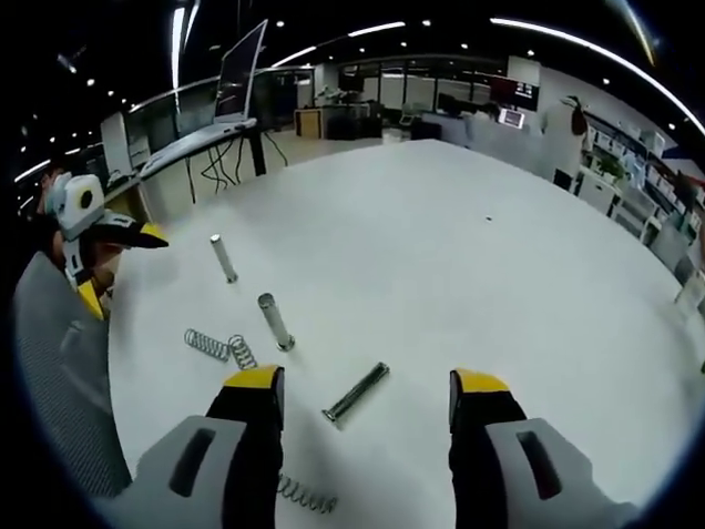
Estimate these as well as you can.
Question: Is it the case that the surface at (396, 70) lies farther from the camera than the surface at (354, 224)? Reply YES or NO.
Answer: YES

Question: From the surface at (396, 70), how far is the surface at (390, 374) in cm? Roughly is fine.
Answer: approximately 603 cm

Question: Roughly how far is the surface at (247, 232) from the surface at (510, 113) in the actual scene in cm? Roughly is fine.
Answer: approximately 339 cm

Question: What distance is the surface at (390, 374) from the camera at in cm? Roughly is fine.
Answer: approximately 17 cm

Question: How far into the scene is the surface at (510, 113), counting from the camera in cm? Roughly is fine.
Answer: approximately 207 cm

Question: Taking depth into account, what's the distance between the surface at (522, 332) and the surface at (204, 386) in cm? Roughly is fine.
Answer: approximately 30 cm

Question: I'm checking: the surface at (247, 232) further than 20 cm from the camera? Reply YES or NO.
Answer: YES

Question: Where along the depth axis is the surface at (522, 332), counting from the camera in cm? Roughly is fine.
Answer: approximately 18 cm

